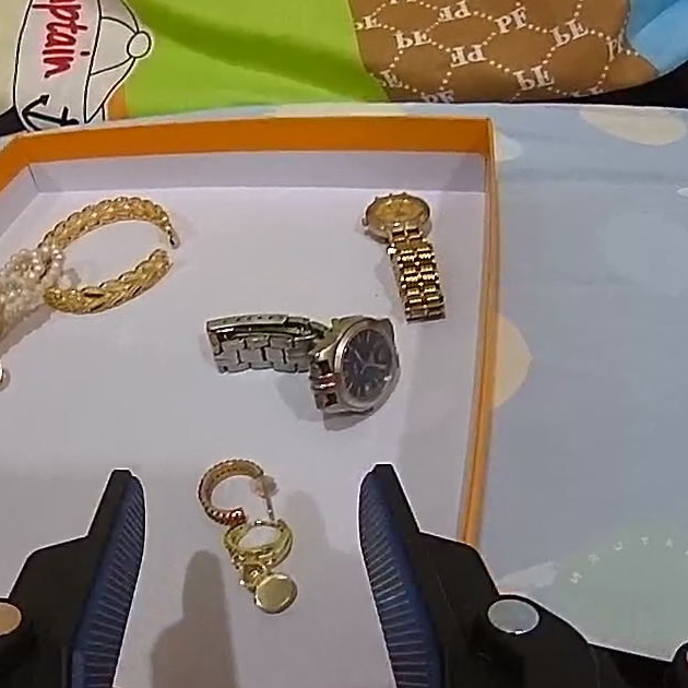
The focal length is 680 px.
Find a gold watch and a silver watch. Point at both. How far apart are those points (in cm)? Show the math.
Gold watch: pixel (395, 217), depth ≈ 22.4 cm
Silver watch: pixel (346, 355), depth ≈ 16.7 cm
Gap across the image ≈ 5.1 cm
Depth gap = 22.4 - 16.7 = 5.7 cm
Total distance = √(gap across the image² + depth gap²) = √(5.1² + 5.7²) = 7.6 cm
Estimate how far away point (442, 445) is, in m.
0.16
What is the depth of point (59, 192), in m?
0.29
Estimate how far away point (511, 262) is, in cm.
20.6
